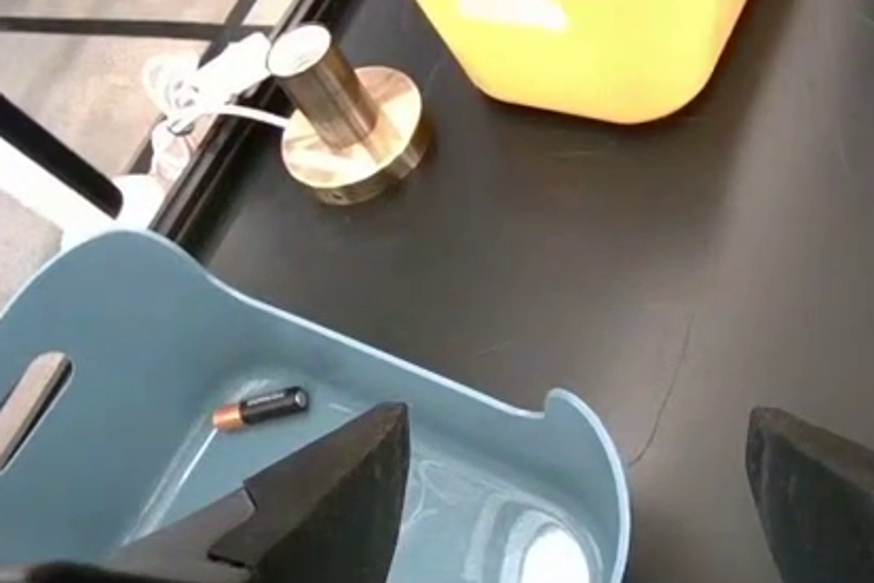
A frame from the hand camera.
Does the hand show up to the left of the yellow bin at (583, 22) in the frame? Answer in JSON.
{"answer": true}

Would going 70 centimeters forward leave the gripper's fingertips short of the yellow bin at (583, 22)? Answer in JSON.
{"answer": false}

